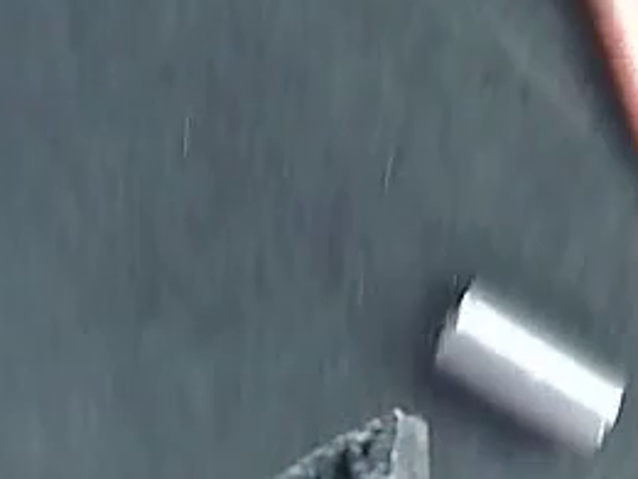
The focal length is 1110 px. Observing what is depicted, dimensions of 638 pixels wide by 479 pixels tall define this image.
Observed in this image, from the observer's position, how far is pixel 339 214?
23.3cm

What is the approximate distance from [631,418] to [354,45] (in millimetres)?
98

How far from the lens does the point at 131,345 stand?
0.795 ft

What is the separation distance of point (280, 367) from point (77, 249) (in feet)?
0.159

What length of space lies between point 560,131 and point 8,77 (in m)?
0.112

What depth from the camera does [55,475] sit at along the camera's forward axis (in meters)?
0.249

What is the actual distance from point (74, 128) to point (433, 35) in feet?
0.247

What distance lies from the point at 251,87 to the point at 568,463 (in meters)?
0.104

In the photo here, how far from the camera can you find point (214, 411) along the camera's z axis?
24.2 cm

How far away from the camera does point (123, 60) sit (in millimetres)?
233

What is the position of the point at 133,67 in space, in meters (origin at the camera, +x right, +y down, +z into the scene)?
(-0.037, -0.035, 0.233)

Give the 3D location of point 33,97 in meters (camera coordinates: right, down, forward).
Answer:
(-0.057, -0.029, 0.237)

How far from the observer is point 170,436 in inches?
9.62

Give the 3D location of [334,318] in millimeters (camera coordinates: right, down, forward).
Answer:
(3, 17, 236)

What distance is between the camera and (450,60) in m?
0.225

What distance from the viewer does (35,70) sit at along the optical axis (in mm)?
236

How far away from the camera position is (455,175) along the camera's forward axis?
0.750ft

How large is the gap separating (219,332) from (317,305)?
2.2 cm
